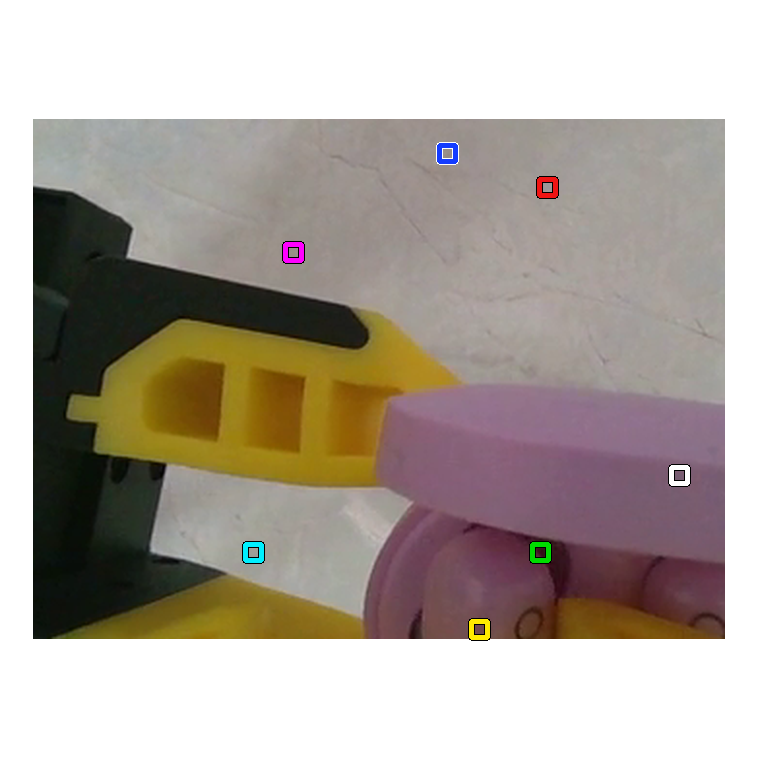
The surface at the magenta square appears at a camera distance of 381 mm.
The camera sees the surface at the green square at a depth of 94 mm.
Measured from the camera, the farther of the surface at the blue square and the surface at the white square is the surface at the blue square.
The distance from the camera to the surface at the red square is 322 mm.
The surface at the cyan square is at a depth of 383 mm.
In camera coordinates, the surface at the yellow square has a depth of 88 mm.
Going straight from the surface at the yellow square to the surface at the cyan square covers 310 mm.
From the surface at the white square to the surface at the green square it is 37 mm.
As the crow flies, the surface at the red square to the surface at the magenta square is 130 mm.
